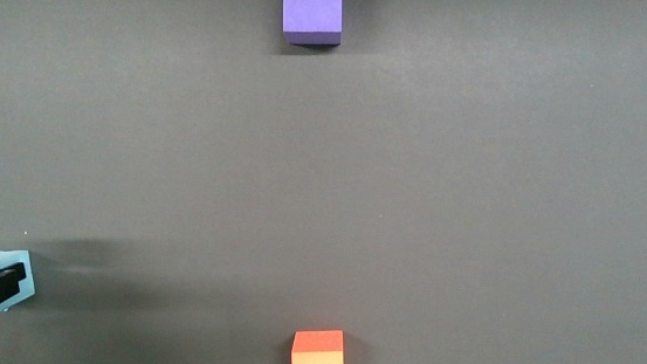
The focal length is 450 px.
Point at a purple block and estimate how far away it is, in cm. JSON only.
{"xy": [311, 6], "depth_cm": 46.9}
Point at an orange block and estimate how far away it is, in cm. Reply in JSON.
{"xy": [316, 349], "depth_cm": 54.2}
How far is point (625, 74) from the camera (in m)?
0.521
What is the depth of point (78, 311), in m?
0.592
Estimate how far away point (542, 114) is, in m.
0.532
